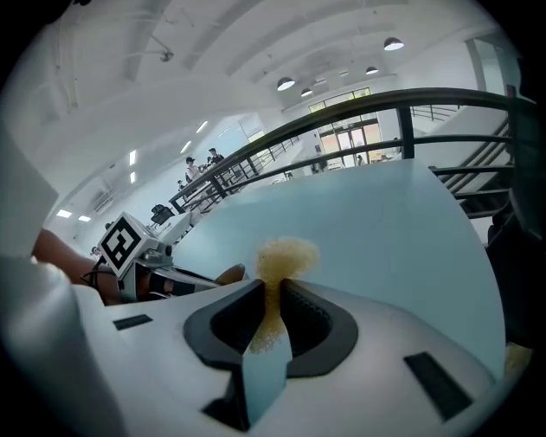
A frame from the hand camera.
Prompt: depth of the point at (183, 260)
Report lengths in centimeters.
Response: 55.0 centimetres.

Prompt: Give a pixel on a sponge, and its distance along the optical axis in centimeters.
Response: (285, 255), 10.0 centimetres

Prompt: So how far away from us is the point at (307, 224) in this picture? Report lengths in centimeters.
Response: 37.4 centimetres.

